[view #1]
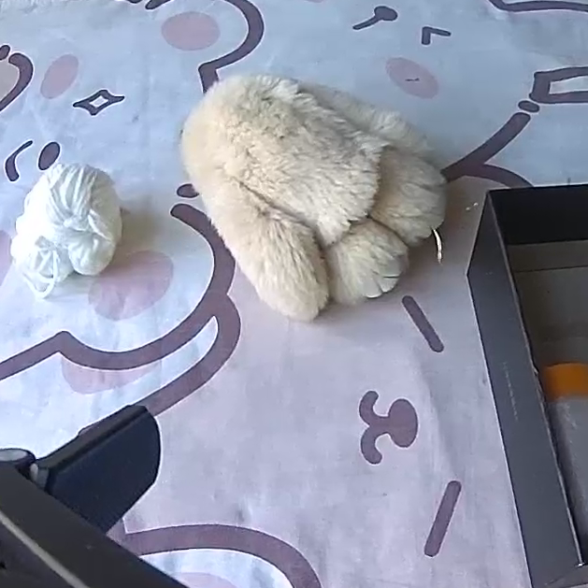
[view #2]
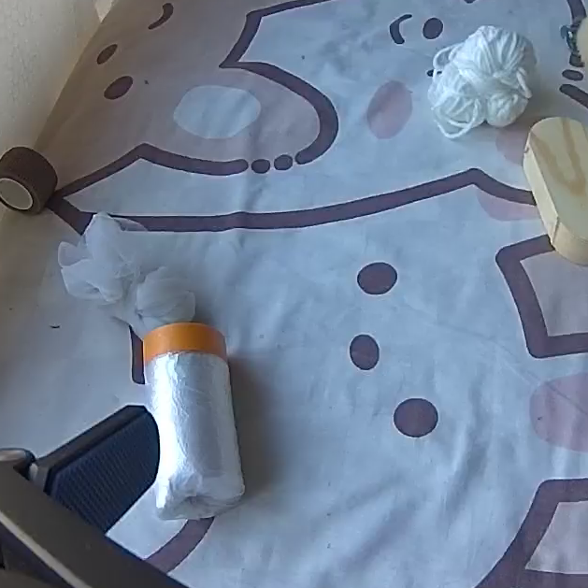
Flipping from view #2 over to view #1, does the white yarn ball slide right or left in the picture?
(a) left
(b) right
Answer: (a)
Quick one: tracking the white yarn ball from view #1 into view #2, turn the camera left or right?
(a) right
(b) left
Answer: (a)
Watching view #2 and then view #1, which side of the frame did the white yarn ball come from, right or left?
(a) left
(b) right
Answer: (b)
